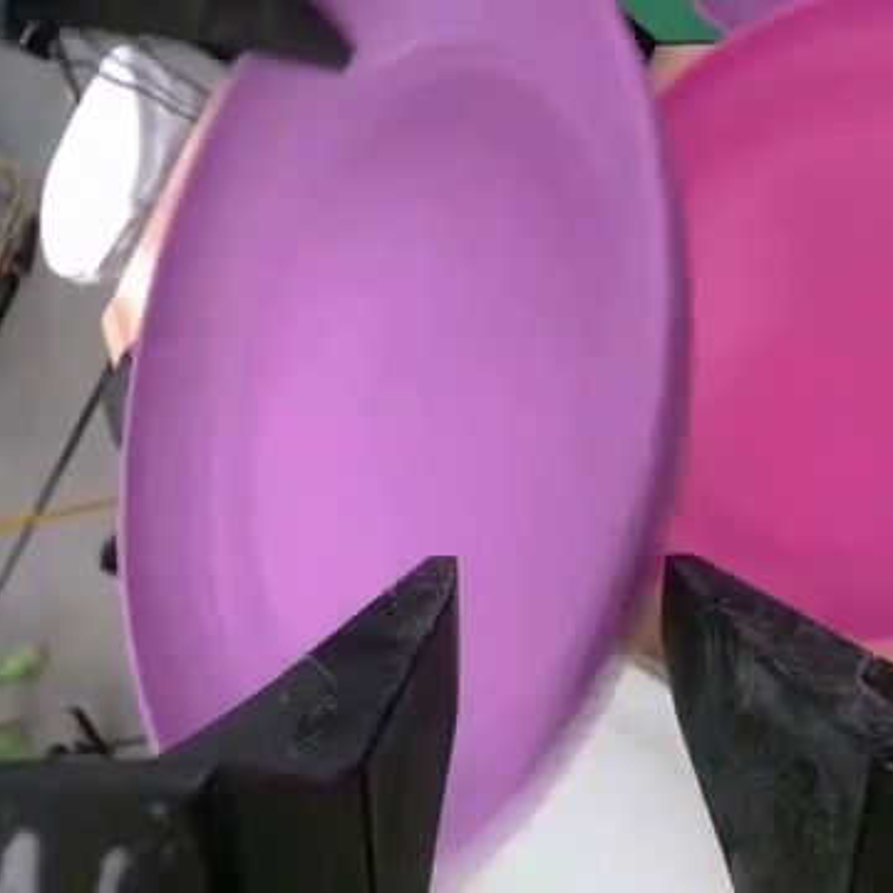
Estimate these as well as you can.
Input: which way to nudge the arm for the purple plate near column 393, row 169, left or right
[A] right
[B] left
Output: B
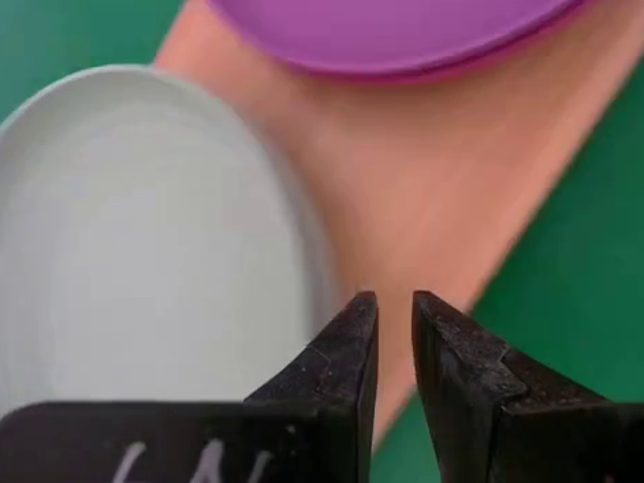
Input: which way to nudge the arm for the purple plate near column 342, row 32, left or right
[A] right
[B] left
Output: B
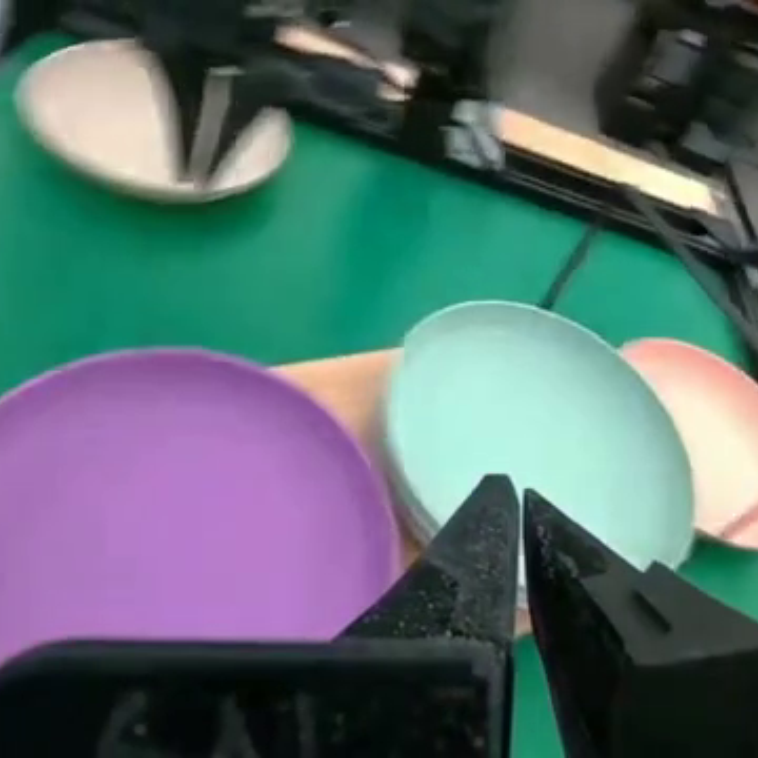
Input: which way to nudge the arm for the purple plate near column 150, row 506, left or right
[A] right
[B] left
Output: B
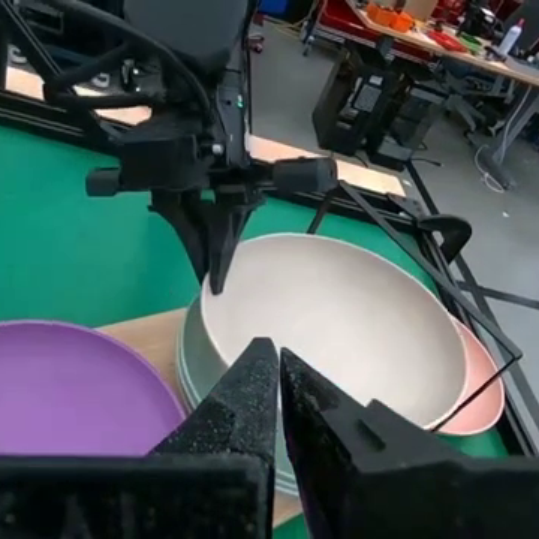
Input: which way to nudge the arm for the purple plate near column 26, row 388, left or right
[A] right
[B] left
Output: B
